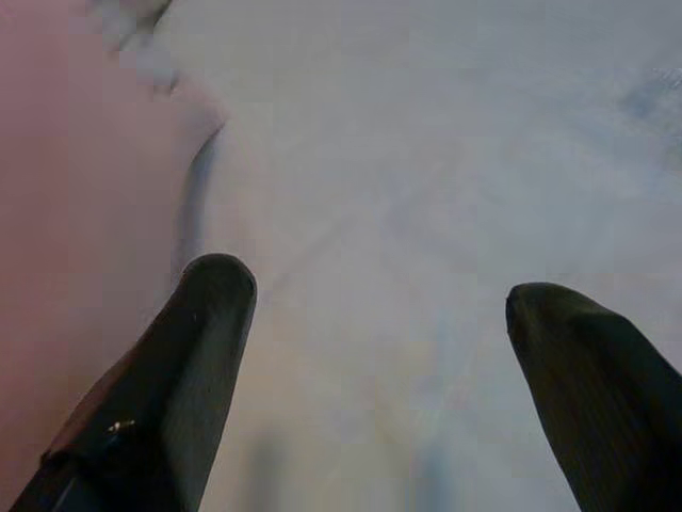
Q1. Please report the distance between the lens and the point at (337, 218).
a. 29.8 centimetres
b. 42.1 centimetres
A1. a. 29.8 centimetres

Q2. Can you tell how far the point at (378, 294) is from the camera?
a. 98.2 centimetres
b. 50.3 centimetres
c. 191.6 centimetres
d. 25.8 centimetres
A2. d. 25.8 centimetres

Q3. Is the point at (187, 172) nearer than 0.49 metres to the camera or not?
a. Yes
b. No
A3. a. Yes

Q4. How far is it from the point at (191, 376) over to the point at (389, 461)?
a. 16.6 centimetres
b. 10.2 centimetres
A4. a. 16.6 centimetres

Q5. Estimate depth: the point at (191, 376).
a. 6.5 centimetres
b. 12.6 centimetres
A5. a. 6.5 centimetres

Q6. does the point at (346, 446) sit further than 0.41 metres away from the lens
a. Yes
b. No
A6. b. No

